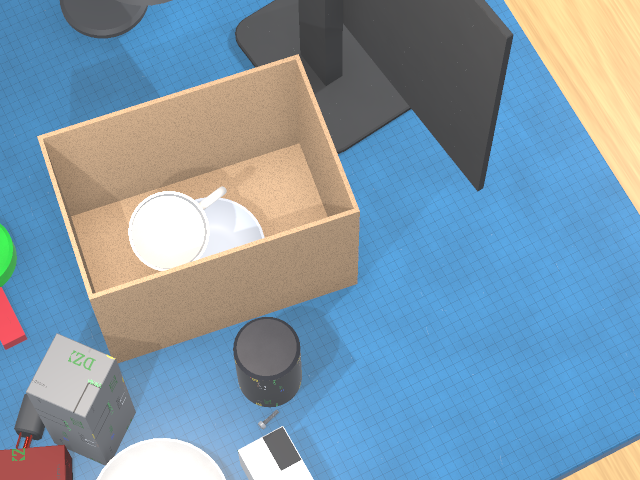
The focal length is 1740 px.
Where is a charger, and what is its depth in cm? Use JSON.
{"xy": [28, 423], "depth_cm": 195.4}
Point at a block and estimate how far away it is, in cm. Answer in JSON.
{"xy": [9, 324], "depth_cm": 201.6}
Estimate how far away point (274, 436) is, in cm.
191.3
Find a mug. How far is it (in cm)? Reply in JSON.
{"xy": [170, 229], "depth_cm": 202.3}
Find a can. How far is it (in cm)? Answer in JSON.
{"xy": [268, 361], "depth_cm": 189.9}
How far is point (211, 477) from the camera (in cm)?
194.2
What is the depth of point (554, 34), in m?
2.88
